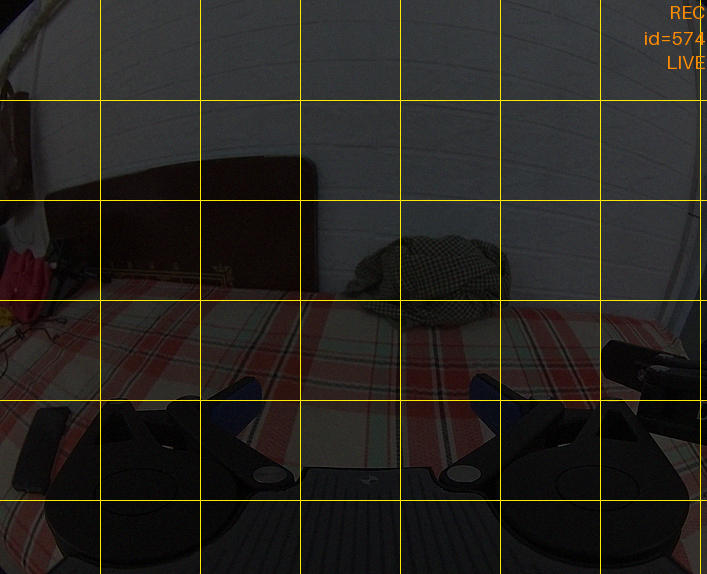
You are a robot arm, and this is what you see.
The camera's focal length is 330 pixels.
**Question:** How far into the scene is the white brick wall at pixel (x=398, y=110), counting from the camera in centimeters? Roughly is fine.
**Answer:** Its depth is about 46 centimeters.

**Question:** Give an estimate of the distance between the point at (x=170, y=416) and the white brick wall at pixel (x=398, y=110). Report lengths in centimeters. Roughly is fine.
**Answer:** Close to 52 centimeters.

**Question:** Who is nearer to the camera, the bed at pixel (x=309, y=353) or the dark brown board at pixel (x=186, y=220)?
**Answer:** I'd say the bed.

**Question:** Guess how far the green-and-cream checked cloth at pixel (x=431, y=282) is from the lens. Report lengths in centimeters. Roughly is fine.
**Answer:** That's 45 centimeters.

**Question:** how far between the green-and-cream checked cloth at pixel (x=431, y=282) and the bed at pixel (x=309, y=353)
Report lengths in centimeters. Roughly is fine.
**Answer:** Approximately 19 centimeters.

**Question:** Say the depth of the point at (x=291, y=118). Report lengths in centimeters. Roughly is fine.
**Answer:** Approximately 48 centimeters.

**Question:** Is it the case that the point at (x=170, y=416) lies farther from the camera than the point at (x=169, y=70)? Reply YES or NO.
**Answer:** NO

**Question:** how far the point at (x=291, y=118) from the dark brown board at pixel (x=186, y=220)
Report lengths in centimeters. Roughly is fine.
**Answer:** I'd say 28 centimeters.

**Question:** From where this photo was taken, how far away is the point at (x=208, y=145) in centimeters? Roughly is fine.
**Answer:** 50 centimeters from the camera.

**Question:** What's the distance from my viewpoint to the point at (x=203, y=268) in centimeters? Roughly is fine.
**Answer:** 60 centimeters, roughly.

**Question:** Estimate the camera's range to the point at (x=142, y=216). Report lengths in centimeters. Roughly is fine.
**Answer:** The depth is 56 centimeters.

